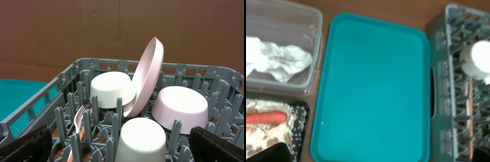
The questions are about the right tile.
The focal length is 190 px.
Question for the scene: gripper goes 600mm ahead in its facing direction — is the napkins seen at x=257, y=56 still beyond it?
No.
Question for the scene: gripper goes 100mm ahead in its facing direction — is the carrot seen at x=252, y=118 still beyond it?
Yes.
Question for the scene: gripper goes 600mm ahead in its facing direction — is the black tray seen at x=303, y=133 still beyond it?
No.
